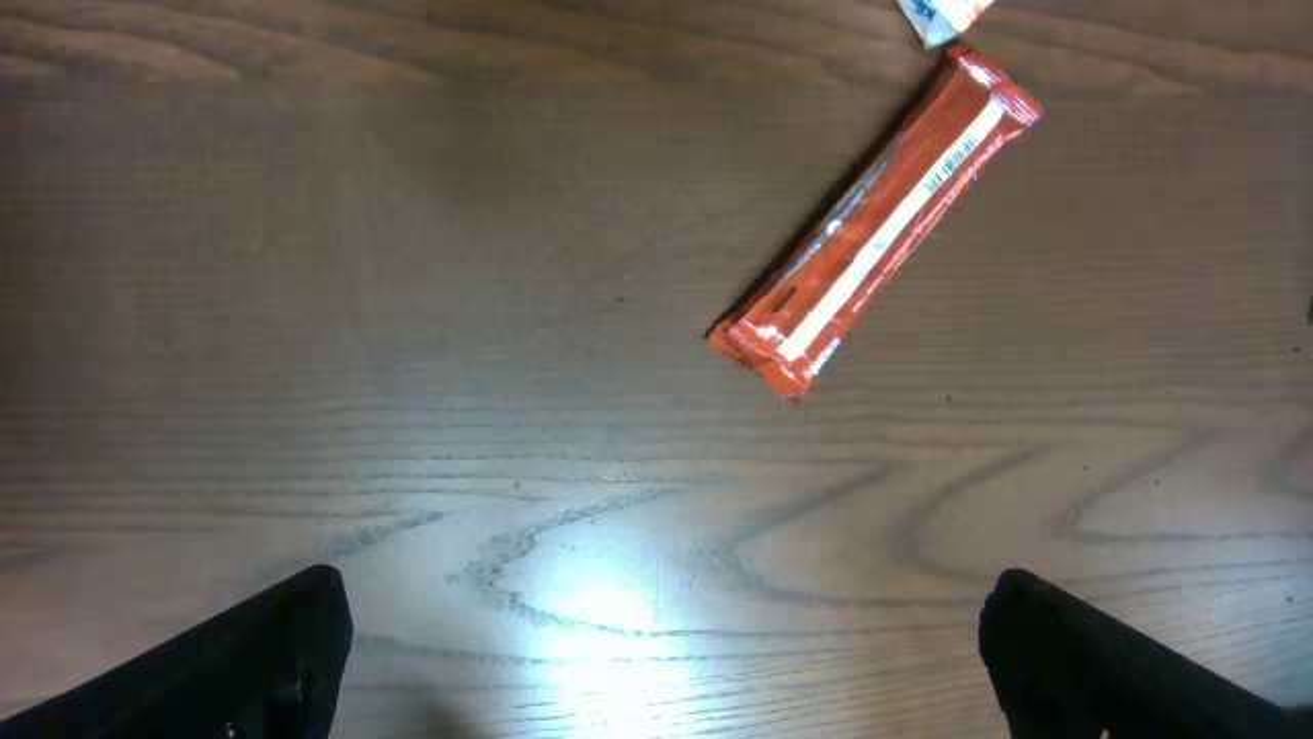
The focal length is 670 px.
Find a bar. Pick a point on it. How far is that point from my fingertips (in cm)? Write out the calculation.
Where the fingertips would meet: at (653, 607), depth ≈ 9.5 cm
Bar: at (879, 222), depth ≈ 29.6 cm
Forward = object depth − fingertip depth = 29.6 − 9.5 = 20.1 cm
Right of the fingertips ≈ 9.8 cm
Down from the fingertips ≈ -10.0 cm
Straight-line distance = √(forward² + right² + down²) = √(20.1² + 9.8² + (-10.0)²) = 24.5 cm
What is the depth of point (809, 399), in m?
0.321
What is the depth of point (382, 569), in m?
0.287
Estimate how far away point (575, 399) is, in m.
0.297
